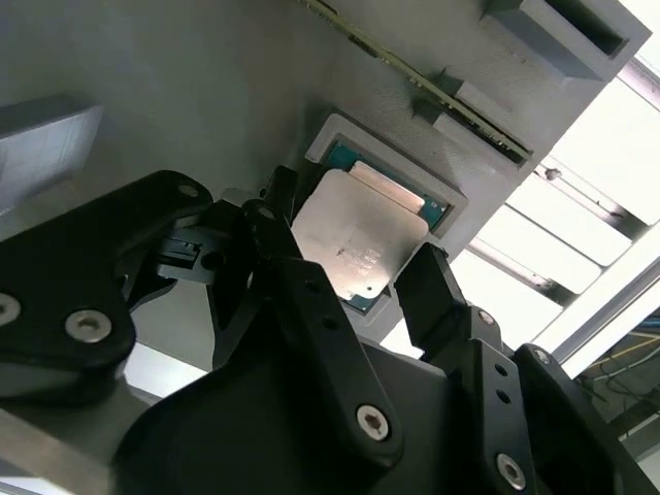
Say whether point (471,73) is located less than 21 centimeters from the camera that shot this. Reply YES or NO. YES
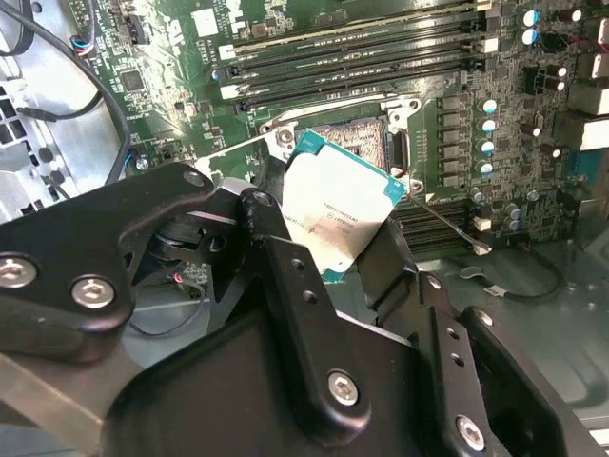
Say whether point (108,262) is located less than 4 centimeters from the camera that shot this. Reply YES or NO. NO
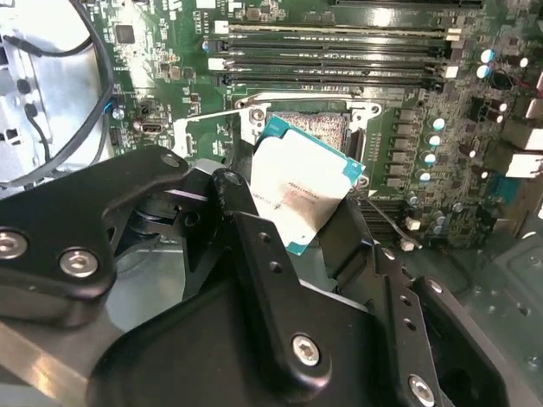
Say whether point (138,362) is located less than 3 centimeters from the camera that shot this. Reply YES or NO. NO
